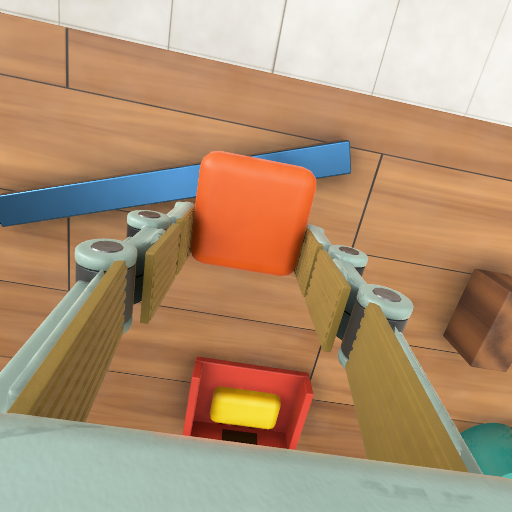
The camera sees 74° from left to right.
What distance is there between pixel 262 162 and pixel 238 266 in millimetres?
64

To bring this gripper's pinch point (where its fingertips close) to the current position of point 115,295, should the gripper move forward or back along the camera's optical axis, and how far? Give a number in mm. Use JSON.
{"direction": "back", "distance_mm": 92}

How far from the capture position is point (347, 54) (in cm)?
95.8

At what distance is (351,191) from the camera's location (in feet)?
1.178

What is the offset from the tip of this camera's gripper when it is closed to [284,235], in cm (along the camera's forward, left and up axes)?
(0.2, -2.3, 0.9)

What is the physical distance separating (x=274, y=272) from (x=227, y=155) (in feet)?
0.249

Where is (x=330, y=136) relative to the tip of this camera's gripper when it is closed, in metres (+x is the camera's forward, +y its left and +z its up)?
(0.138, -0.081, 0.117)

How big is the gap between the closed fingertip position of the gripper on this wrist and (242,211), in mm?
23

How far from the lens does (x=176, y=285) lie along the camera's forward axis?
15.62 inches

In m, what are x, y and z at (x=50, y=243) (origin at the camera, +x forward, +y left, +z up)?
(0.375, 0.229, 0.014)

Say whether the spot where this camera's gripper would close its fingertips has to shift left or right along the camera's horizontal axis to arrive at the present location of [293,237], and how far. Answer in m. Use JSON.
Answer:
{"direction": "right", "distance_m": 0.028}

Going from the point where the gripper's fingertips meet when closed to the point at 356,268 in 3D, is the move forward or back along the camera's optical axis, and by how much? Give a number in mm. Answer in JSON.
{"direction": "back", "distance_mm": 29}

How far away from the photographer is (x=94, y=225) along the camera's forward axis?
0.368 m

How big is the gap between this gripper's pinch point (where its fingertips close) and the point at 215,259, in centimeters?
2.1

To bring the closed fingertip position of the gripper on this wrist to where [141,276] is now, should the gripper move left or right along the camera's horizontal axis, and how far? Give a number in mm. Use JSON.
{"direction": "left", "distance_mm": 44}

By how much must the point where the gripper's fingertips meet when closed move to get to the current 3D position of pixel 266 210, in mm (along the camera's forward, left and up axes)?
(-4, -12, 23)

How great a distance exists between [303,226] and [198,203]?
0.064m

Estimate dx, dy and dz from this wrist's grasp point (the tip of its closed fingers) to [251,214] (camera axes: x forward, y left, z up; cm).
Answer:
(-0.3, -0.3, 2.1)

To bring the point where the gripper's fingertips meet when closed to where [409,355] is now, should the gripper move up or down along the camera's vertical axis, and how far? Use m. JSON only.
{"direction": "down", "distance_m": 0.032}

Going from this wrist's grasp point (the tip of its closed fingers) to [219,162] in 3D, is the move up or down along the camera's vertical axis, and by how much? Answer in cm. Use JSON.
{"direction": "up", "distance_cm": 4.8}
